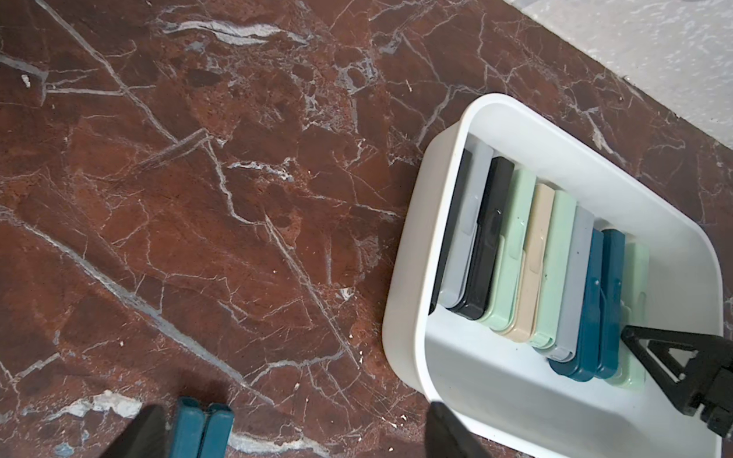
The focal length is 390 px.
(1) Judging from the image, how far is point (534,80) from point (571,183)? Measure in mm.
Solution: The distance is about 134mm.
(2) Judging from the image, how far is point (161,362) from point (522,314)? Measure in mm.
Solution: The distance is about 307mm.
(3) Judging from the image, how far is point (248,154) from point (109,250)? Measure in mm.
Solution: The distance is about 123mm.
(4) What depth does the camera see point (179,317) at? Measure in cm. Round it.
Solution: Its depth is about 26cm.
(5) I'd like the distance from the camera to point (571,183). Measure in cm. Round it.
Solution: The camera is 44cm from point (571,183).
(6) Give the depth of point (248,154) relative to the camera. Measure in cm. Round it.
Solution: 30cm, roughly.
